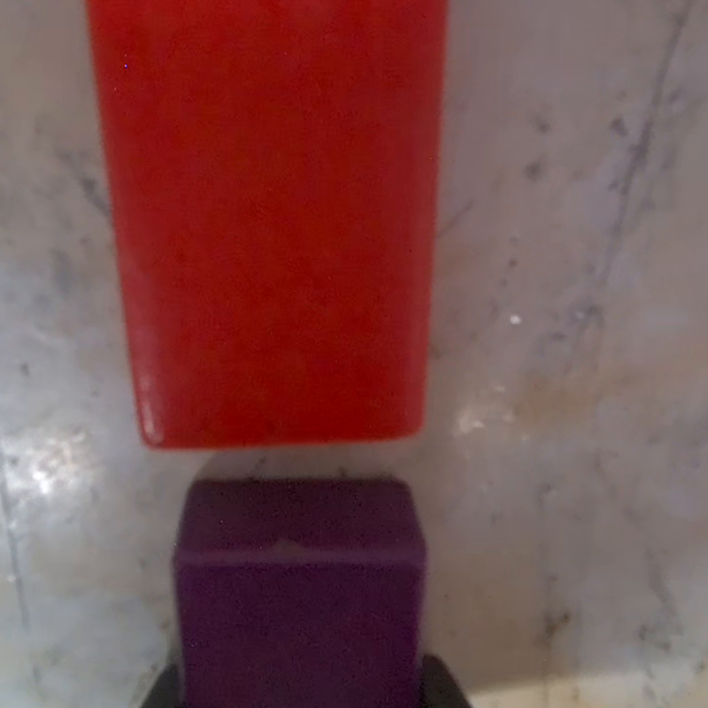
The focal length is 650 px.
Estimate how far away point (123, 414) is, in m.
0.082
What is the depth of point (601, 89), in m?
0.071
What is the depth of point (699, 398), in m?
0.085
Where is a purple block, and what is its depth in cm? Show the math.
Location: (298, 559)
Opposite edges: (183, 690), (417, 690)
Span in pixels = 417 - 183 = 234 px
True span ~ 3.0 cm
Depth = focal length * true span / span in pixels = 650 * 3.0 / 234 = 8.3 cm
